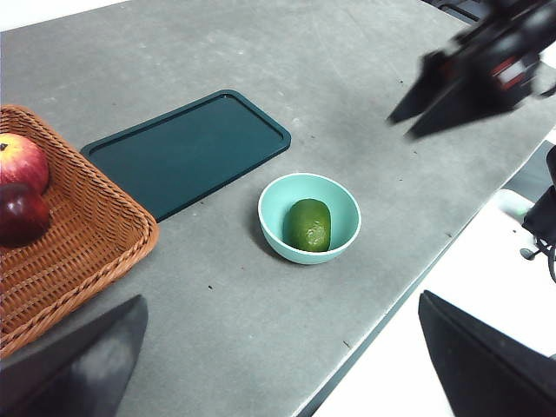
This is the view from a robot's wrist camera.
### Please estimate how far the dark rectangular tray located at (187, 150) lies from the point at (446, 285). [centimetres]
38.5 centimeters.

### Of the dark rectangular tray located at (187, 150) and the point at (425, 88), which one is farther from the camera?
The dark rectangular tray located at (187, 150).

### How far away from the viewer does the point at (290, 333) sit (centimetres)?
41.7 centimeters.

### How far is the point at (237, 226) from where the picture was taken (centimetres)?
49.6 centimeters.

### checking depth order, the point at (184, 217) or the point at (114, 354) nearer the camera?
The point at (114, 354).

### Please give distance of the point at (290, 333) from the point at (237, 226). [centimetres]
15.0 centimeters.

### I'm wondering how far the point at (425, 88) is from the point at (114, 354). [centimetres]
39.2 centimeters.

